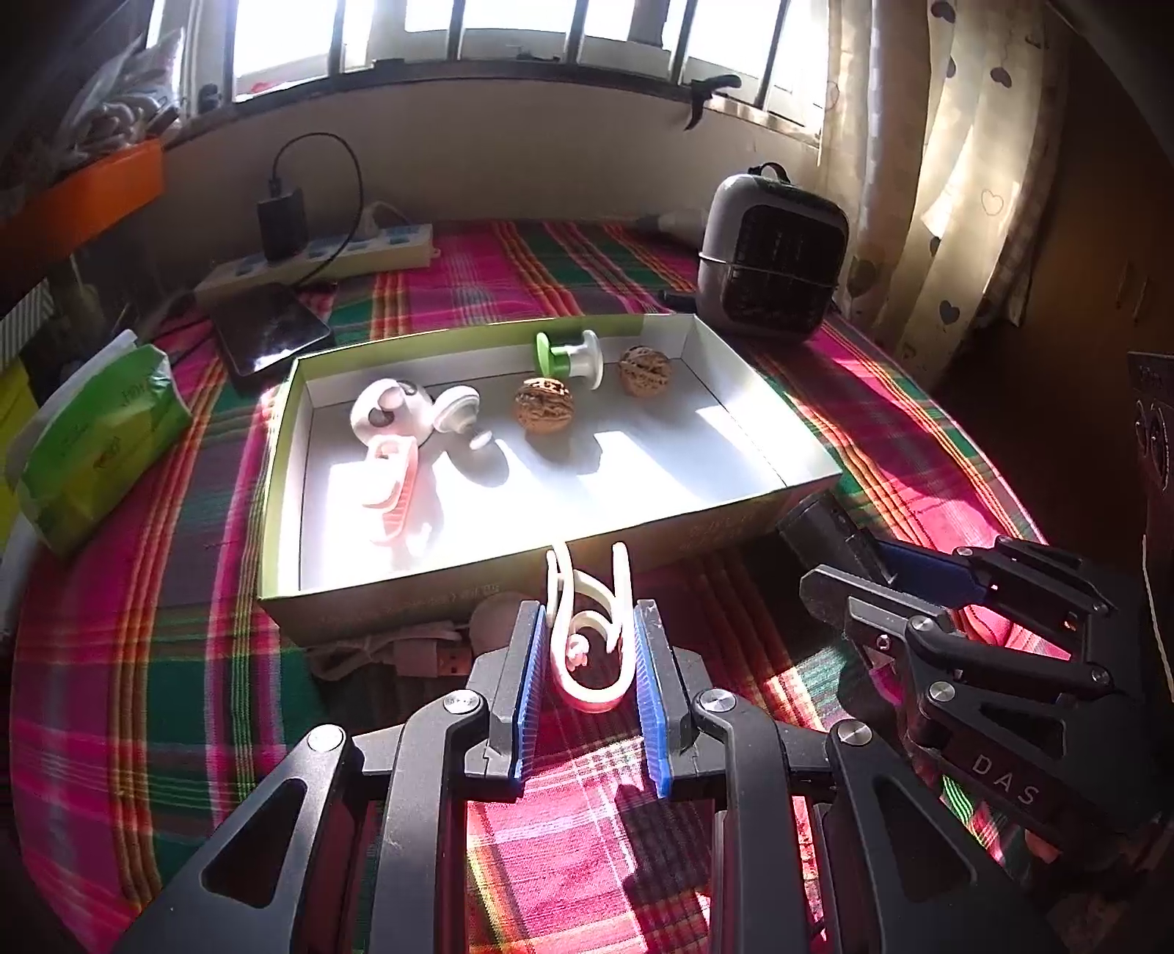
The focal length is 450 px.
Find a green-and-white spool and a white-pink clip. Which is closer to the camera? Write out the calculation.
Green-and-white spool: pixel (569, 358), depth: about 23.5 cm
White-pink clip: pixel (591, 630), depth: about 12.3 cm
Compare the depths: 12.3 < 23.5
Closer: white-pink clip
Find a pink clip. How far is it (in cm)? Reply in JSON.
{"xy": [392, 483], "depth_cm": 16.9}
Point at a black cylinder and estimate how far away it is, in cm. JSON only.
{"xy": [821, 525], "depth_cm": 14.1}
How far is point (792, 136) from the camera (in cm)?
45.8
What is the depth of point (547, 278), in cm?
36.7
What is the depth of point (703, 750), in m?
0.070
